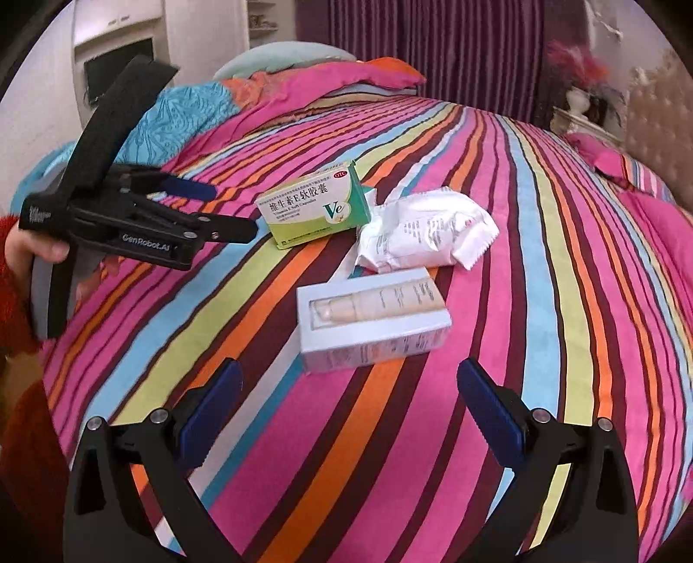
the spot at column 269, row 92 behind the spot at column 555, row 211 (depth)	25.0 cm
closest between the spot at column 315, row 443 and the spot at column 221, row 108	the spot at column 315, row 443
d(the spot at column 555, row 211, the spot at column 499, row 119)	81.9 cm
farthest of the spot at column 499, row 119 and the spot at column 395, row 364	the spot at column 499, row 119
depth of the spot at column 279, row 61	55.1 cm
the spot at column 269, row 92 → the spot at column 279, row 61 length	15.6 cm
